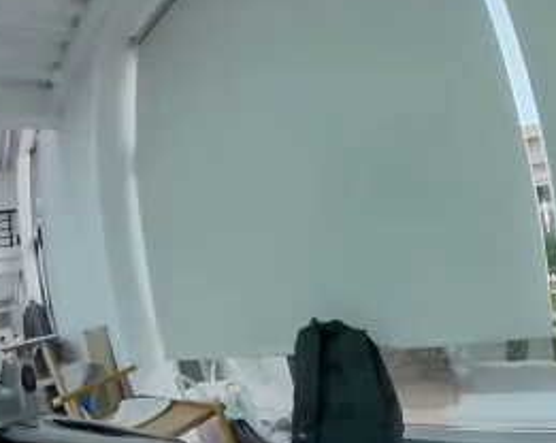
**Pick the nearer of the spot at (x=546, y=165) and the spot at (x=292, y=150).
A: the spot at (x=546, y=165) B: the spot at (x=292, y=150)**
A

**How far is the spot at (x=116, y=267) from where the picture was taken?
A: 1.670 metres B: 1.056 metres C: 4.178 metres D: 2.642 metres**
A

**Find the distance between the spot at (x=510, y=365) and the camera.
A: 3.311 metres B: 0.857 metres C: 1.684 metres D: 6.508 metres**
B

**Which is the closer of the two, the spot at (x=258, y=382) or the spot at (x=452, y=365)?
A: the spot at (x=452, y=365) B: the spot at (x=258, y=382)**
A

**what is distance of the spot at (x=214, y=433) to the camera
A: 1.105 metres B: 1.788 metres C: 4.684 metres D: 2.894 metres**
A

